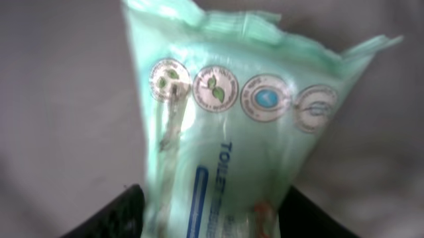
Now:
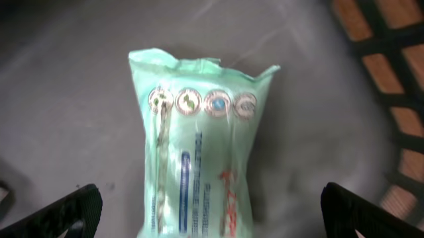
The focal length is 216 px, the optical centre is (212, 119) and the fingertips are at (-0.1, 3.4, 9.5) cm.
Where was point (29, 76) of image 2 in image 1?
out of view
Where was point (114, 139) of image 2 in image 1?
[105, 123]
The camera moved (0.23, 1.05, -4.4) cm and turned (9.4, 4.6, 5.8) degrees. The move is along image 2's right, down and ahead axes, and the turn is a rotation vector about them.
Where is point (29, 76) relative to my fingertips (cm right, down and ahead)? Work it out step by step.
In image 1: out of view, so can't triangulate
Depth by eye ≈ 13.4 cm
Right of the camera ≈ -11.6 cm
Down from the camera ≈ -2.7 cm
Offset = (right, down, depth) − fingertips = (-11.6, -2.7, 13.4) − (-0.1, 3.4, 9.5) = (-11.5, -6.1, 3.9) cm
Between the fingers? no
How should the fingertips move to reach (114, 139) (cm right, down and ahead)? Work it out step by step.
In image 1: (105, 123)
Lens distortion: small
Without the rotation = (105, 123) rotated by (-9.4, -4.6, -5.8) degrees = (83, 172)
Parallax in y = 172 − 139 = 33 px
Pixels from centre = 172 − 119 = 53 px
Depth = (focal length × move down − pixels from centre × move ahead) / parallax = (216 × 1.05 − 53 × (-4.4)) / 33 = (226.8 − (-233.2)) / 33 = 460 / 33 = 13.9 cm
Right of the camera = (x − centre x) × depth / focal length = (114 − 212) × 13.9 / 216 = -6.3 cm
Down from the camera = (y − centre y) × depth / focal length = (139 − 119) × 13.9 / 216 = 1.3 cm
Offset = (right, down, depth) − fingertips = (-6.3, 1.3, 13.9) − (-0.1, 3.4, 9.5) = (-6.2, -2.1, 4.4) cm
Between the fingers? no
